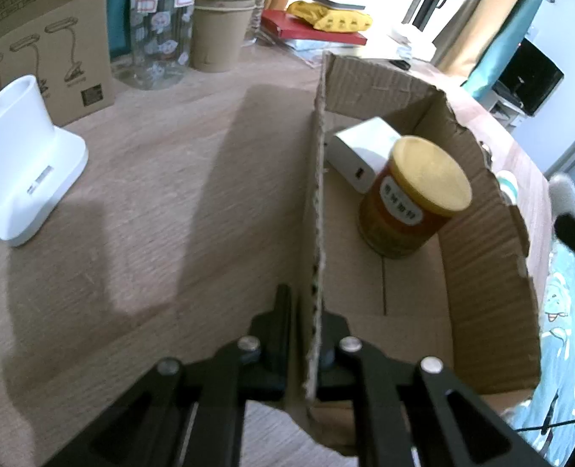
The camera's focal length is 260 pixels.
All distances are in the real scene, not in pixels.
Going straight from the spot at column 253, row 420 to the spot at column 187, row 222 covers 12.0 centimetres.
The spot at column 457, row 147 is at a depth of 17.1 centimetres.
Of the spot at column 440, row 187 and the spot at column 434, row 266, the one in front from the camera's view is the spot at column 440, row 187.
